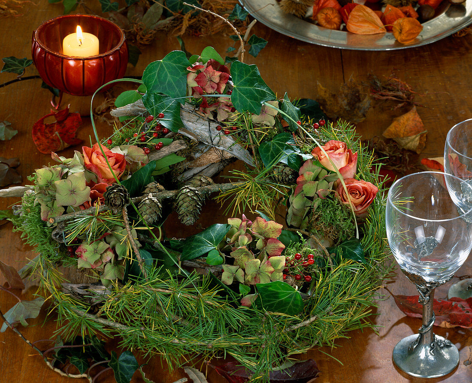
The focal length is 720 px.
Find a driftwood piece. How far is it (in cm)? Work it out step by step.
Pixel: (195, 129)
Opposite edges: (113, 109), (252, 157)
Span in the image = sqrt((252 - 113)**2 + (157 - 109)**2) = 147 px
Physical span ~ 16.7 cm
Distance from the camera = focal length * physical span / span in the image = 720 * 16.7 / 147 = 81.8 cm
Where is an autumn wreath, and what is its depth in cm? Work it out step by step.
Pixel: (226, 256)
Opposite edges: (17, 217), (382, 228)
Span in the image = sqrt((382 - 17)**2 + (228 - 217)**2) = 365 px
Physical span ~ 37.8 cm
Distance from the camera = focal length * physical span / span in the image = 720 * 37.8 / 365 = 74.6 cm
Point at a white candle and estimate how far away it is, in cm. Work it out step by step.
Pixel: (80, 44)
Opposite edges: (62, 44), (98, 44)
Span in the image = 98 - 62 = 36 px
Physical span ~ 4.8 cm
Distance from the camera = focal length * physical span / span in the image = 720 * 4.8 / 36 = 96.0 cm
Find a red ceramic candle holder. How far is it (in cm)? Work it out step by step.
Pixel: (79, 66)
Opposite edges: (31, 52), (127, 56)
Span in the image = sqrt((127 - 31)**2 + (56 - 52)**2) = 96 px
Physical span ~ 12.1 cm
Distance from the camera = focal length * physical span / span in the image = 720 * 12.1 / 96 = 90.8 cm
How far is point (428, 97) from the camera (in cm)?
100.9
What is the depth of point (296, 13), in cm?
107.4
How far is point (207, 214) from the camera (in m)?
0.86
